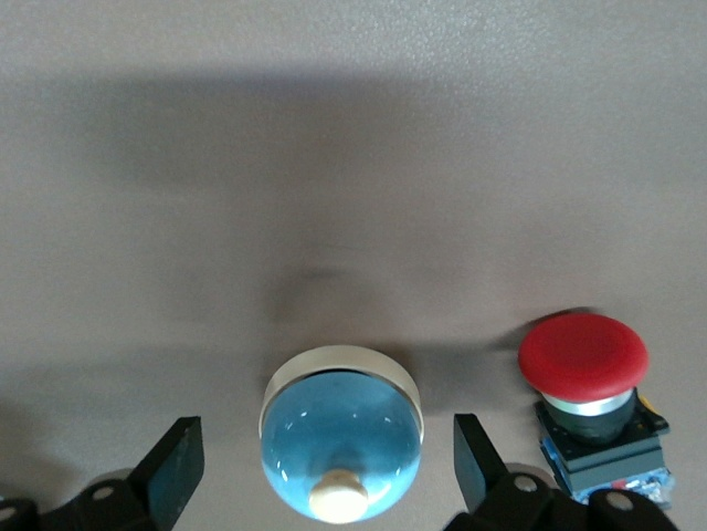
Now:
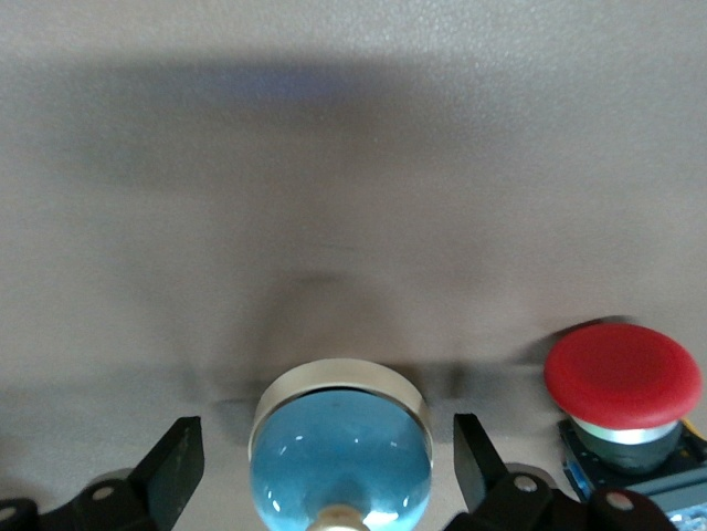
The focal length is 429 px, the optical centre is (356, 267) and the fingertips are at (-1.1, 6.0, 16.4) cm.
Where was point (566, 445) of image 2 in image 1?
[541, 423]
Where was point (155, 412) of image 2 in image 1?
[175, 393]
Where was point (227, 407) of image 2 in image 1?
[239, 389]
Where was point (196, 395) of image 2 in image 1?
[212, 378]
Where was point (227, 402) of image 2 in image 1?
[239, 384]
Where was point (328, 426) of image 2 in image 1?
[329, 403]
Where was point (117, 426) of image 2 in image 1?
[141, 407]
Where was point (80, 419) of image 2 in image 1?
[107, 401]
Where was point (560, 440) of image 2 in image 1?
[537, 420]
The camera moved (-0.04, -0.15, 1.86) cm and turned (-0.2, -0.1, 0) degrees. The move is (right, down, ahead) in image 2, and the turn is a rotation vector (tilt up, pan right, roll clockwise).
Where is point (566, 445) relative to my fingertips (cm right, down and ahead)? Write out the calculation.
In image 1: (541, 423)
Lens distortion: small
Without the rotation = (541, 423) rotated by (0.2, 0.1, 0) degrees = (542, 421)
Parallax in x = 542 - 566 = -24 px
Pixels from centre = 542 - 356 = 186 px
Depth = (focal length × move right - pixels from centre × move ahead) / parallax = (429 × (-0.04) - 186 × 1.86) / (-24) = (-17.16 - 345.96) / (-24) = -363.12 / (-24) = 15.1 cm
Right of the camera = (x - centre x) × depth / focal length = (566 - 356) × 15.1 / 429 = 7.4 cm
Down from the camera = (y - centre y) × depth / focal length = (445 - 267) × 15.1 / 429 = 6.3 cm
From the fingertips = (right, down, depth) - fingertips = (7.4, 6.3, 15.1) - (-1.1, 6.0, 16.4) = (8.5, 0.3, -1.3) cm
If I closed now, would that point be between the fingertips? no
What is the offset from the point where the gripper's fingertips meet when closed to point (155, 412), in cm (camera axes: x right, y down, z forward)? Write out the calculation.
In image 1: (175, 393)
Lens distortion: small
Without the rotation = (175, 393) rotated by (0.2, 0.1, 0) degrees = (176, 391)
Parallax in x = 176 - 155 = 21 px
Pixels from centre = 176 - 356 = -180 px
Depth = (focal length × move right - pixels from centre × move ahead) / parallax = (429 × (-0.04) - (-180) × 1.86) / 21 = (-17.16 - (-334.8)) / 21 = 317.64 / 21 = 15.1 cm
Right of the camera = (x - centre x) × depth / focal length = (155 - 356) × 15.1 / 429 = -7.1 cm
Down from the camera = (y - centre y) × depth / focal length = (412 - 267) × 15.1 / 429 = 5.1 cm
From the fingertips = (right, down, depth) - fingertips = (-7.1, 5.1, 15.1) - (-1.1, 6.0, 16.4) = (-6.0, -0.9, -1.3) cm
If I closed now, would that point be between the fingertips? no
